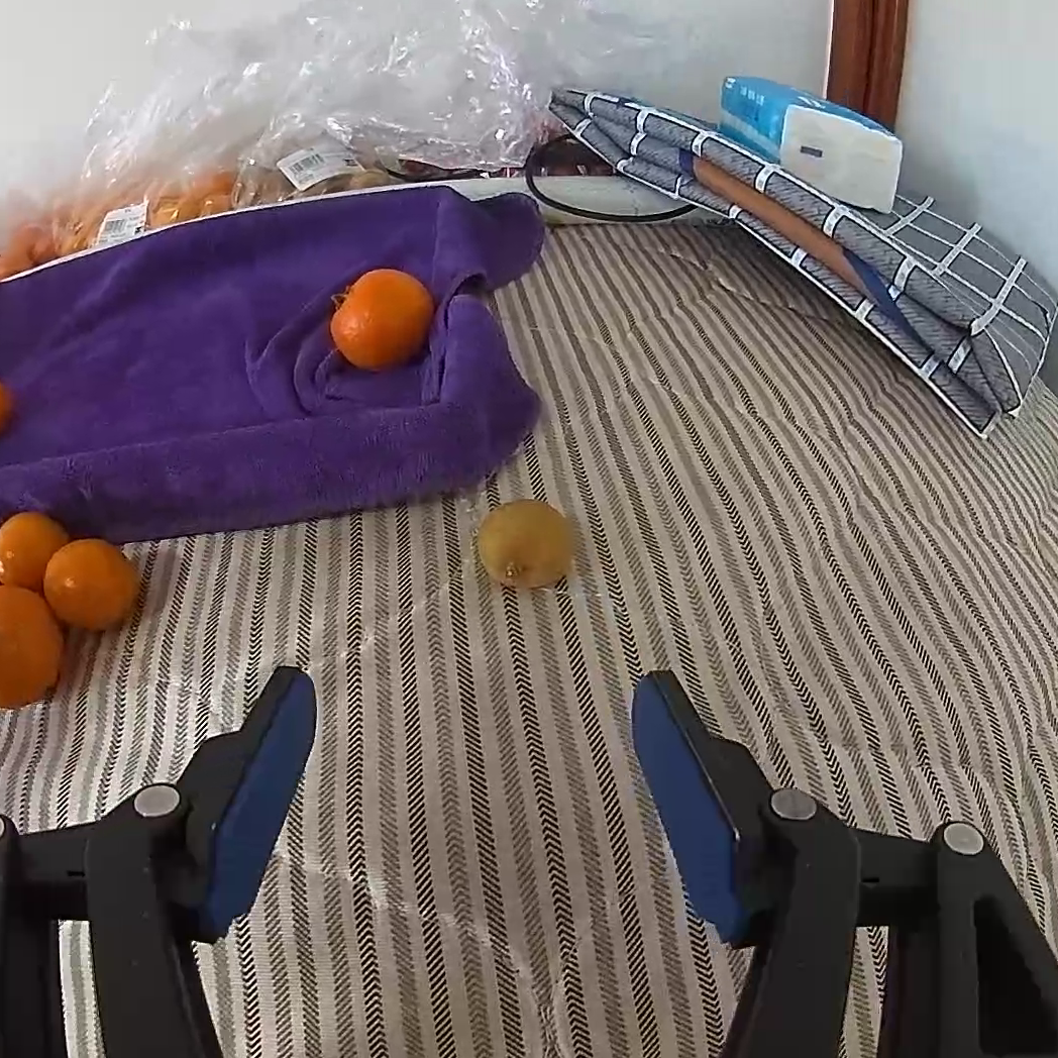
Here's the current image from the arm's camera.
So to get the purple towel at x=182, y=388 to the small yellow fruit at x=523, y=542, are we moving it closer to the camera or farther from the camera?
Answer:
closer
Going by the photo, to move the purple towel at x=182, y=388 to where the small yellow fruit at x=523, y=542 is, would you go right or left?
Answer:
right
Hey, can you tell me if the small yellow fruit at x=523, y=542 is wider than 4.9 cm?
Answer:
no
